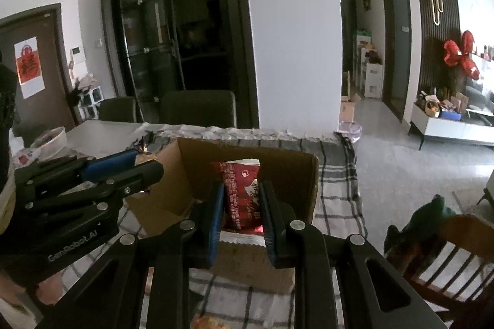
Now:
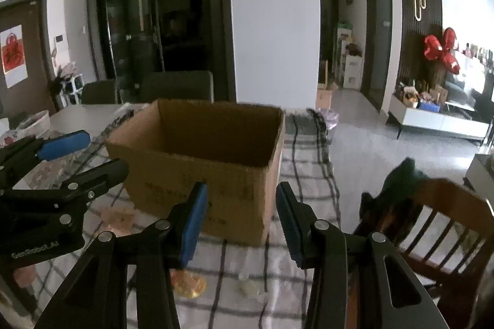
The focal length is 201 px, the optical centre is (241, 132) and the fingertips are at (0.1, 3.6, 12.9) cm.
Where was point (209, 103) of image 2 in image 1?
[235, 142]
